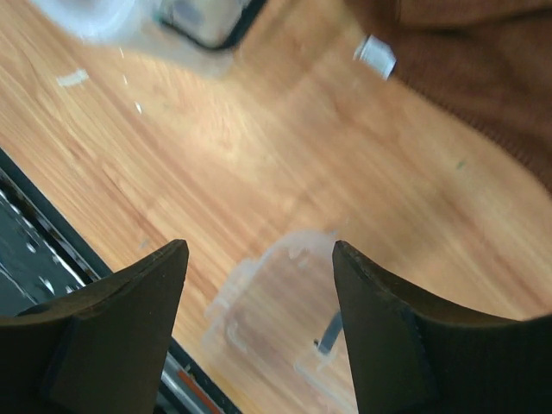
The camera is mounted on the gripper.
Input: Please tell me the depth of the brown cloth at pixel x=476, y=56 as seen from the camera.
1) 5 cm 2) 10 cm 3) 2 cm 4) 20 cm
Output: 4) 20 cm
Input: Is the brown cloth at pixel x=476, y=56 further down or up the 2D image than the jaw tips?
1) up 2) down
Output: 1) up
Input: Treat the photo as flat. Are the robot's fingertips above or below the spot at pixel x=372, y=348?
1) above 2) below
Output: 1) above
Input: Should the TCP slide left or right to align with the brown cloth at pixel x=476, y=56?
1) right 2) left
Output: 1) right
